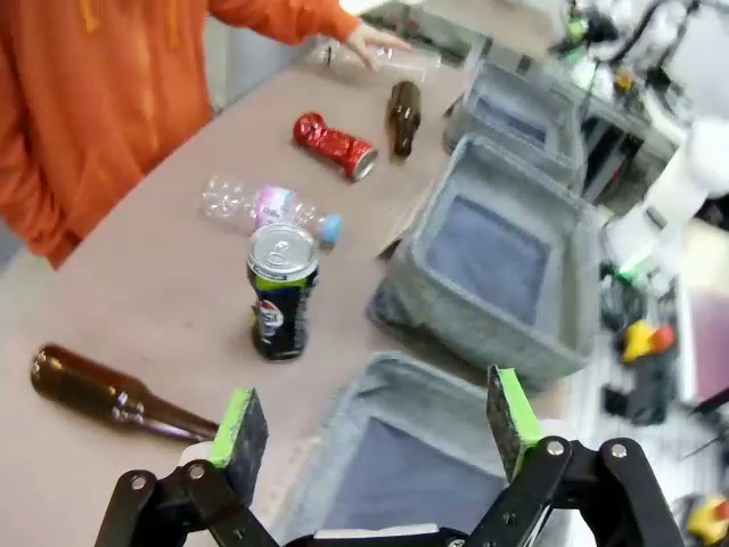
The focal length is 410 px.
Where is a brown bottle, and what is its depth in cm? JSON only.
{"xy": [108, 393], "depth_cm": 29.8}
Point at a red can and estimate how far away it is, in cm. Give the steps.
Location: (333, 147)
Edge pixels: (297, 119), (371, 169)
Span in the image = sqrt((371 - 297)**2 + (169 - 119)**2) = 89 px
Actual span ~ 13.0 cm
Distance = focal length * actual span / span in the image = 410 * 13.0 / 89 = 59.9 cm
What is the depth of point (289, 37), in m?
0.650
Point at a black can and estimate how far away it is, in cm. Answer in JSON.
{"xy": [281, 291], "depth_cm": 31.6}
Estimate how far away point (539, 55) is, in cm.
145.6
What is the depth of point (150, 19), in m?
0.410
